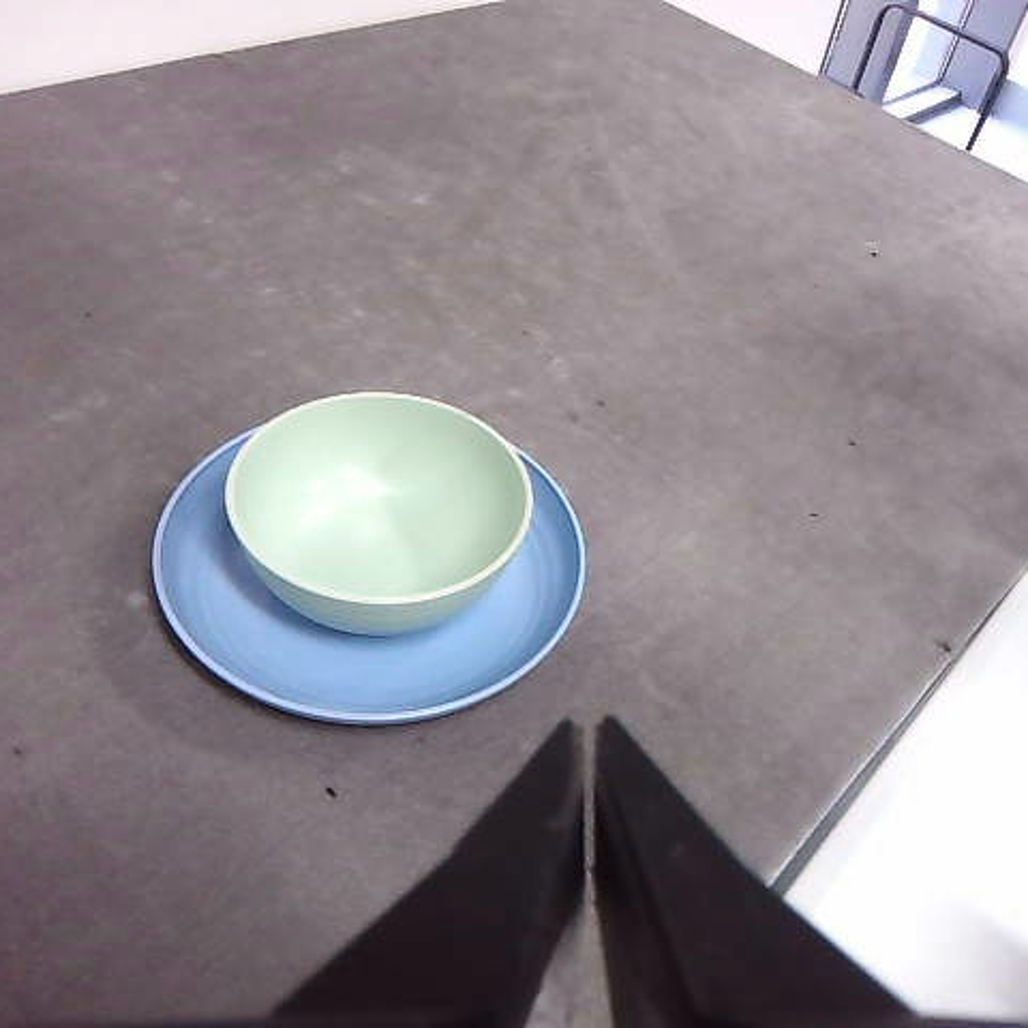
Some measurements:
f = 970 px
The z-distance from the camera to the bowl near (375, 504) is 51.0 centimetres.
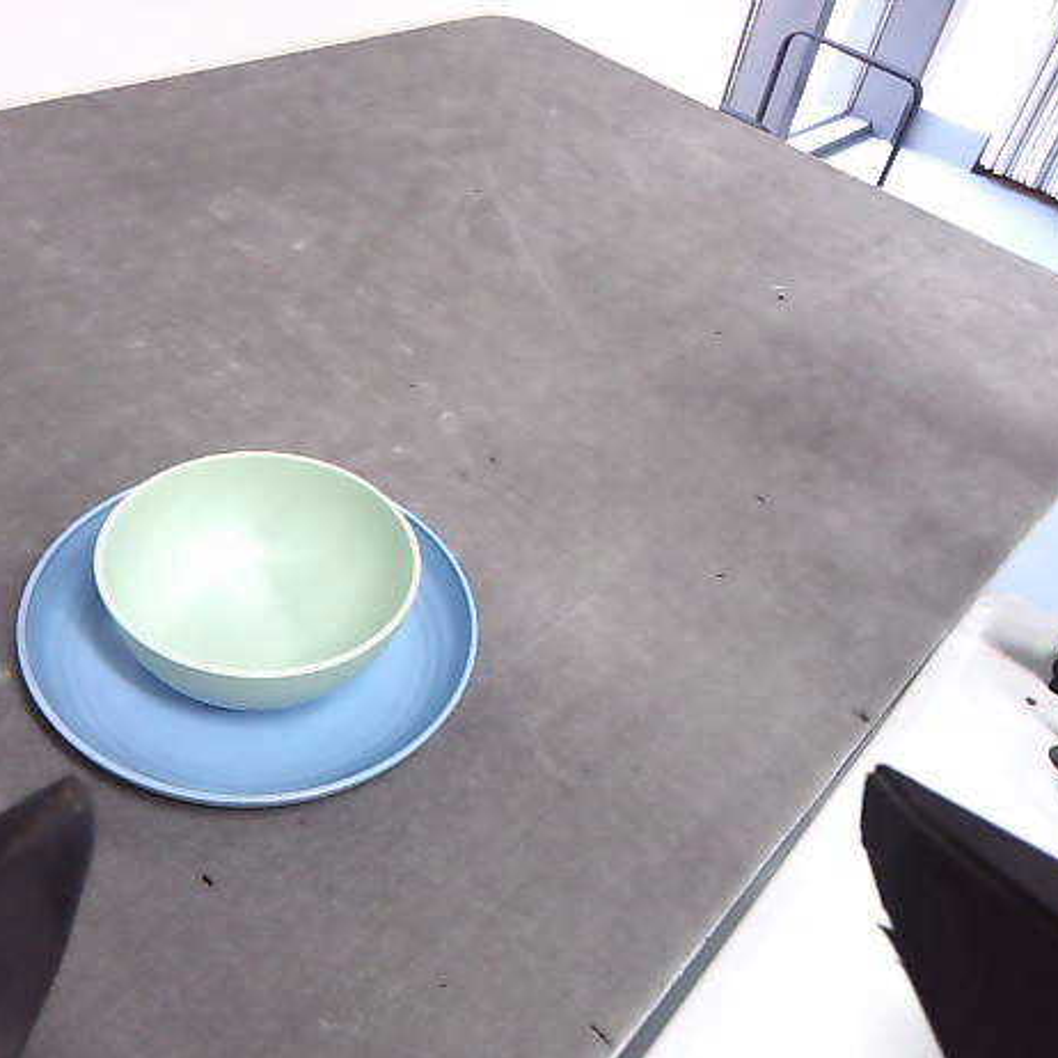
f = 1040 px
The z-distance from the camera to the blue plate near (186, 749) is 44.1 centimetres.
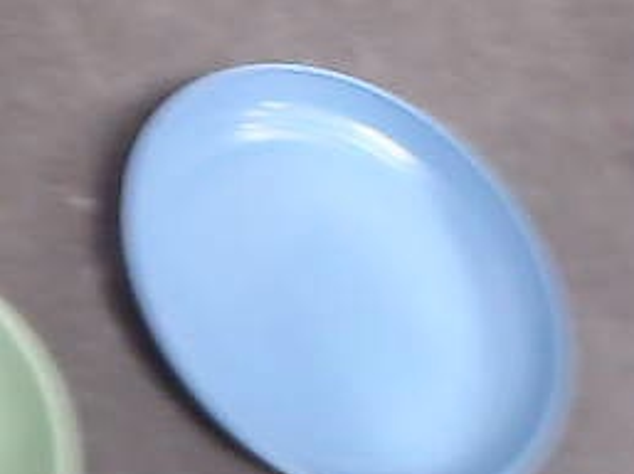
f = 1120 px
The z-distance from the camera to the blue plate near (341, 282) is 47.2 centimetres.
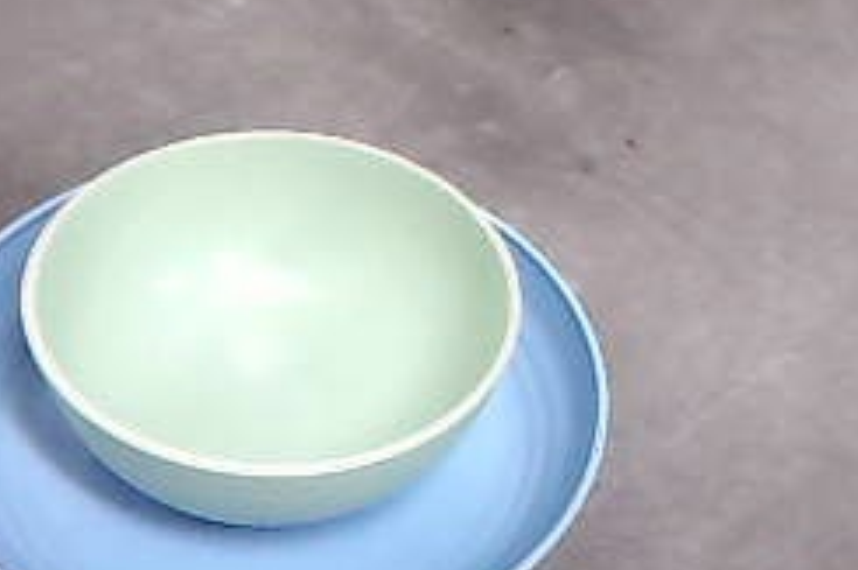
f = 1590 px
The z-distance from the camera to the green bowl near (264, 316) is 51.2 centimetres.
